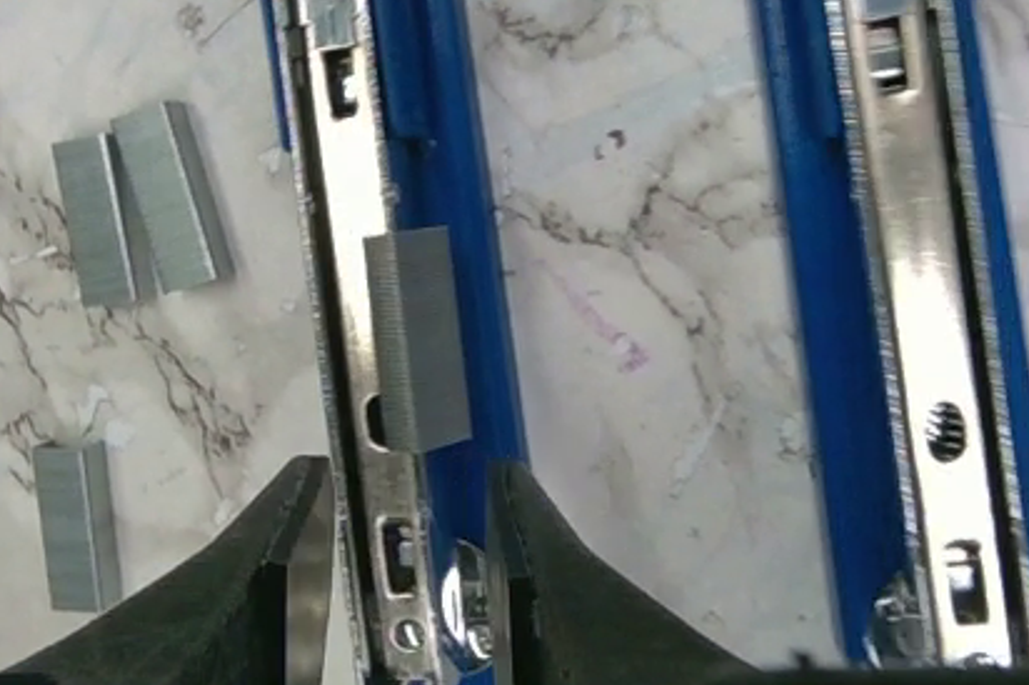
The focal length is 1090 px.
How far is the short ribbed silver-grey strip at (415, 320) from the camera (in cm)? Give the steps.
Physical size ≈ 3.5 cm
Opposite edges: (407, 230), (428, 451)
Size in pixels = √((428 - 407)² + (451 - 230)²) = 222 px
Distance = focal length · physical size / size in pixels = 1090 · 3.5 / 222 = 17.2 cm
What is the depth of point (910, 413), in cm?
16.1
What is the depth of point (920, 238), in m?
0.157
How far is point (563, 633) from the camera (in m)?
0.085
